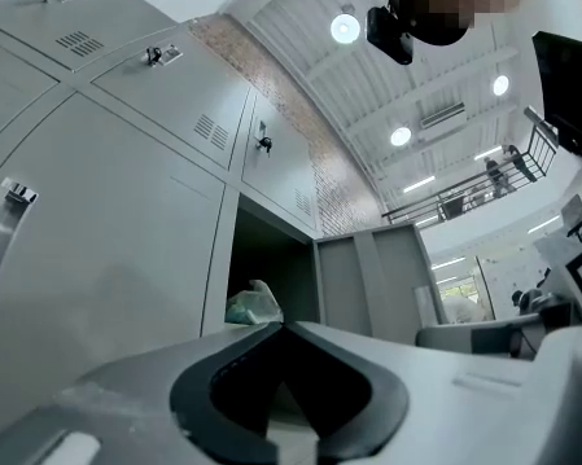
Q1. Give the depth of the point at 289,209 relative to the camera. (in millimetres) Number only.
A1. 440

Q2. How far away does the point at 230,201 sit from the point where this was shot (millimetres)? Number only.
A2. 295

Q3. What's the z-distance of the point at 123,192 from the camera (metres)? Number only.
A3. 0.164

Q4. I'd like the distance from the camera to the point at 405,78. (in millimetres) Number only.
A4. 3110

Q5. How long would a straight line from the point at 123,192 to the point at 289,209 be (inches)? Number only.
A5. 12.9

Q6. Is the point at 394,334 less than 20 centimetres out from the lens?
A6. No.

